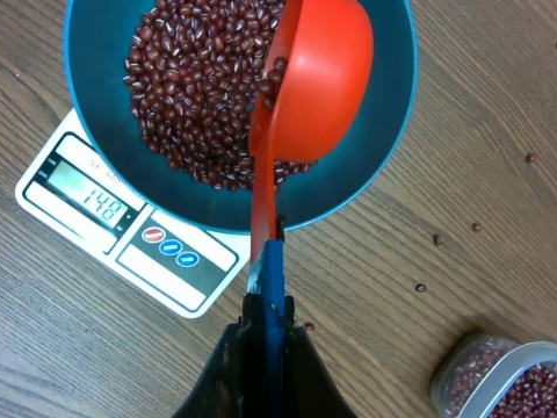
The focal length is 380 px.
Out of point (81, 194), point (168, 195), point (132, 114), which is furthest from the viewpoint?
point (81, 194)

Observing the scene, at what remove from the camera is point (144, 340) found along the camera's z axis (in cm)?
28.3

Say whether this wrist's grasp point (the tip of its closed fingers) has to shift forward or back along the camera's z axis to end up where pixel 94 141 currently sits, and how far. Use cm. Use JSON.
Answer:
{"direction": "forward", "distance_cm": 7.3}

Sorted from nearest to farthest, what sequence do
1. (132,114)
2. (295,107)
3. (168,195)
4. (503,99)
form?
1. (295,107)
2. (168,195)
3. (132,114)
4. (503,99)

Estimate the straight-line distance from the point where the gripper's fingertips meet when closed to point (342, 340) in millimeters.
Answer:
235

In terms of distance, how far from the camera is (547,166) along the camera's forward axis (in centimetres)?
32.7

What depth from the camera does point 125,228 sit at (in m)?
0.255

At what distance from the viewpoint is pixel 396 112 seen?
7.72 inches

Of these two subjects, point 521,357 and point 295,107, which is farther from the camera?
point 521,357

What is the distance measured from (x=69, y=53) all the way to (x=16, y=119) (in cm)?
12.6

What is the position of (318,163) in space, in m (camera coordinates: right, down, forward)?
(0.025, -0.029, 0.238)

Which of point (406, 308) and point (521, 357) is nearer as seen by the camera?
point (521, 357)

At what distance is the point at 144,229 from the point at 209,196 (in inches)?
2.78

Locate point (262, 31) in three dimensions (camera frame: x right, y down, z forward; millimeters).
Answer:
(-9, -104, 220)

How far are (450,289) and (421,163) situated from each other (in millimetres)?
113

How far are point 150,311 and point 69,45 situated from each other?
0.191m

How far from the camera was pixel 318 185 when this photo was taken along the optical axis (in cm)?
22.0

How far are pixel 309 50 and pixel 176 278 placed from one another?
0.186m

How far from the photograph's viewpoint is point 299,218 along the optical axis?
19.2 centimetres

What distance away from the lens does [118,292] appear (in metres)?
0.276

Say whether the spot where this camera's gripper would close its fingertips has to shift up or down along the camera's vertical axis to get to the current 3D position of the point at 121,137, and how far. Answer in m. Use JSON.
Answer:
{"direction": "up", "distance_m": 0.071}

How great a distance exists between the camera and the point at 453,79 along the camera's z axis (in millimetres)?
304

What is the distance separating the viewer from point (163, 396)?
0.290 m

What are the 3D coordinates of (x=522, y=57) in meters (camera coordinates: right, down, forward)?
(0.205, -0.127, 0.312)

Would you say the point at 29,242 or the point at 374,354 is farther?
the point at 374,354

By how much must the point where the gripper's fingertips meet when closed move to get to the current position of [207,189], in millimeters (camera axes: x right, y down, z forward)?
(-41, -46, 126)

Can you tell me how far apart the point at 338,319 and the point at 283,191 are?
0.441 feet
